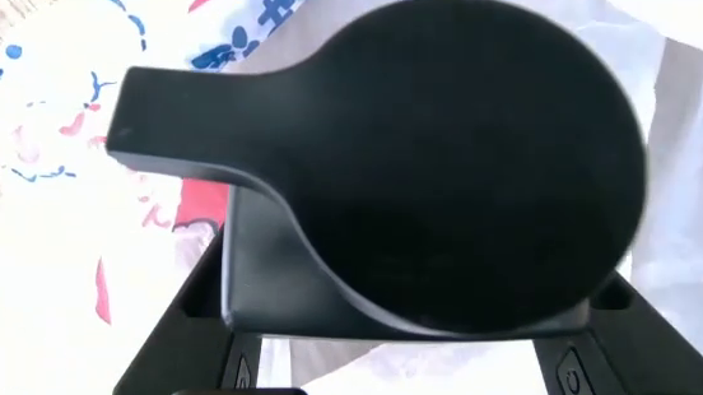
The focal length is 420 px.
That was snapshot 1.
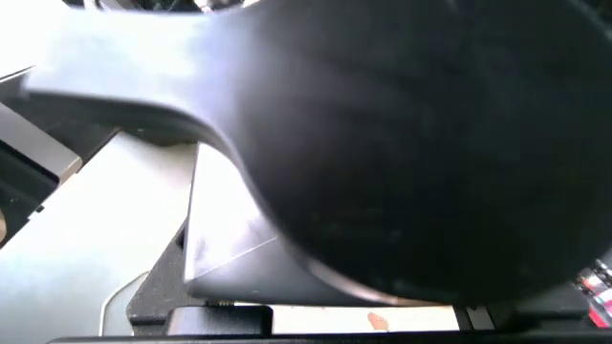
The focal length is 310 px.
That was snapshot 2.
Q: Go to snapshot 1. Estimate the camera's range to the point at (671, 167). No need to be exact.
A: about 159 millimeters
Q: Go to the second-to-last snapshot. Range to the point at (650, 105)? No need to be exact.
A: about 168 millimeters
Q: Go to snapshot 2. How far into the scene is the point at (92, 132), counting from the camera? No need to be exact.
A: about 508 millimeters
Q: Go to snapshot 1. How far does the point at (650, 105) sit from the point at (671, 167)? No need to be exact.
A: about 28 millimeters
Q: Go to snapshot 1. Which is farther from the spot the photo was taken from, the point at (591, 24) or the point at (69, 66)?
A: the point at (591, 24)
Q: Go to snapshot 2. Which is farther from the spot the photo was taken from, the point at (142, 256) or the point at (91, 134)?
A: the point at (142, 256)
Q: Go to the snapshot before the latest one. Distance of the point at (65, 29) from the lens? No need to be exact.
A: about 131 millimeters
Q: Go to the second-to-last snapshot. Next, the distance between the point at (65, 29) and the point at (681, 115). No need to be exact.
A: about 219 millimeters
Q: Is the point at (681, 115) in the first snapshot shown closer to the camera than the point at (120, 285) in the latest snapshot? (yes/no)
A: yes
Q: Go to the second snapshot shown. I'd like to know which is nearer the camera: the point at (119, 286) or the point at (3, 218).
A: the point at (3, 218)
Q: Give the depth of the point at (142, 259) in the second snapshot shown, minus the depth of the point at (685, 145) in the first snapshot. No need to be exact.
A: 1092 millimeters
